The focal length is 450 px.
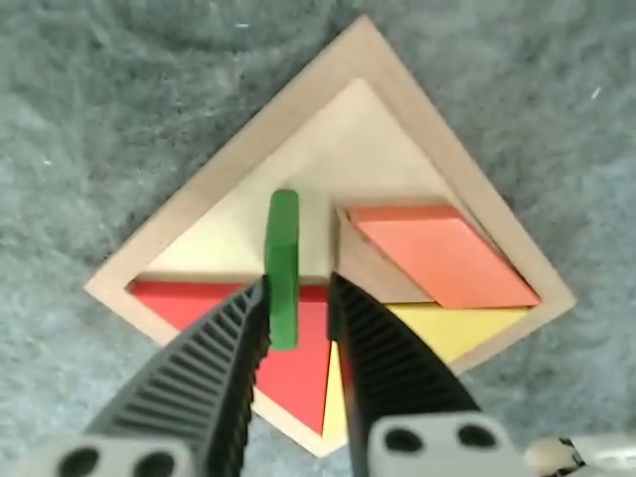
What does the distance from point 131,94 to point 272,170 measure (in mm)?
47

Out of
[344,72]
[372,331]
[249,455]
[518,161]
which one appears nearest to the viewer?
[372,331]

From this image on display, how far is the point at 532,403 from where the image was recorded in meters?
0.195

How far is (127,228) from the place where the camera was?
0.153 meters

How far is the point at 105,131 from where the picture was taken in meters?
0.138

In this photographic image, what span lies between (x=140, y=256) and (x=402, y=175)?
92 millimetres

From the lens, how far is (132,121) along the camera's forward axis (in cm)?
13.7

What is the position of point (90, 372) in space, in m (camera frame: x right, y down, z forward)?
(-0.091, 0.054, 0.182)

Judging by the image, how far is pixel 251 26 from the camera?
0.413ft

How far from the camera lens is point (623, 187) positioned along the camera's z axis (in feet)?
0.494

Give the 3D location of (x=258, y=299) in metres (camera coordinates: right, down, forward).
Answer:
(-0.015, 0.015, 0.114)

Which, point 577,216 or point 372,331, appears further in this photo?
point 577,216

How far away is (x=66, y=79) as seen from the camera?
13.1cm

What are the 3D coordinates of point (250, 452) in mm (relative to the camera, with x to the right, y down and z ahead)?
(-30, 97, 205)

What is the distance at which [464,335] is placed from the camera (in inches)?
6.59

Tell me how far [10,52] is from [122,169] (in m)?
0.043

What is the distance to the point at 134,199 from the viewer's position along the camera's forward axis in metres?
0.148

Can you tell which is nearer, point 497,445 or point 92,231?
point 497,445

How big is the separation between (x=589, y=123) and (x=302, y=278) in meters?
0.105

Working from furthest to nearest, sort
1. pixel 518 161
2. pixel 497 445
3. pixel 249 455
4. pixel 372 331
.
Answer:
pixel 249 455, pixel 518 161, pixel 372 331, pixel 497 445

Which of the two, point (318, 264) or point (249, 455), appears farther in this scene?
point (249, 455)

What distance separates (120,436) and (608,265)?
6.58 inches

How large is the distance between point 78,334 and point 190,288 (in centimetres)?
5.3
